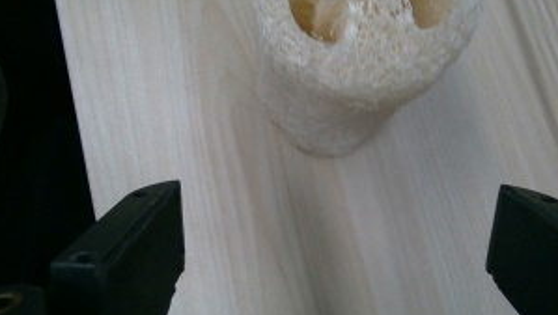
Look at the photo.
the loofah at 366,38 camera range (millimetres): 105
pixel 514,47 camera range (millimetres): 185
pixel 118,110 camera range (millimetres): 183
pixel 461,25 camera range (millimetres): 105
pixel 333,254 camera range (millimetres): 170
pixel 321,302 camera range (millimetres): 166
